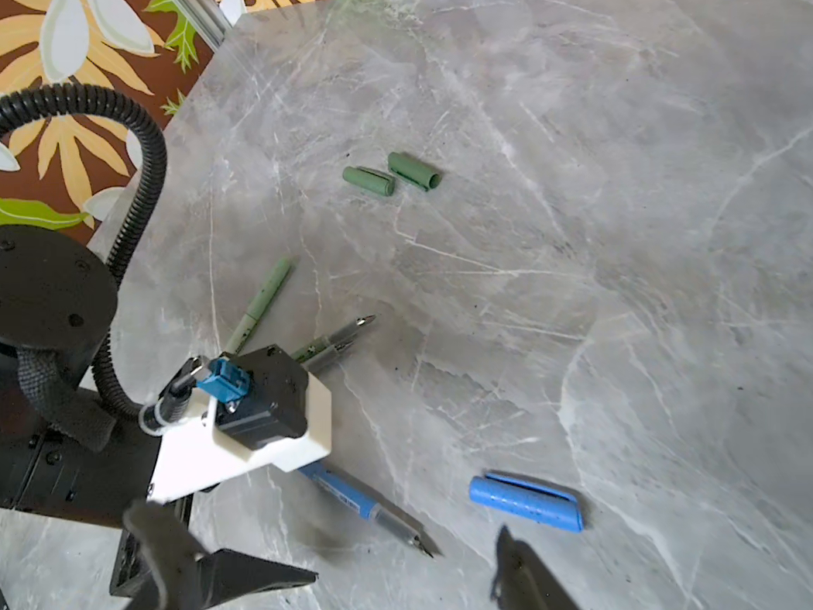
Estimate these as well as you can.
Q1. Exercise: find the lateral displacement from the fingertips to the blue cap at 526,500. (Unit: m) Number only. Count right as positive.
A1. 0.10

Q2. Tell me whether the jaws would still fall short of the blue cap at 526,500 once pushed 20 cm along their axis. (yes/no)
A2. no

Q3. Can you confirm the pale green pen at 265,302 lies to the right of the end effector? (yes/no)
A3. no

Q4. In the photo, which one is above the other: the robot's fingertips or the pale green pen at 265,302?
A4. the pale green pen at 265,302

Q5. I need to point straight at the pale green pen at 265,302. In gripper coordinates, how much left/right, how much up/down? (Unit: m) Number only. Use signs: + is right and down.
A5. (-0.06, 0.14)

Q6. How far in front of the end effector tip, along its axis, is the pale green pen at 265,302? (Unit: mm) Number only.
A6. 339

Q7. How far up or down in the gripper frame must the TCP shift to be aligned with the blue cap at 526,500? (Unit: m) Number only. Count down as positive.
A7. 0.14

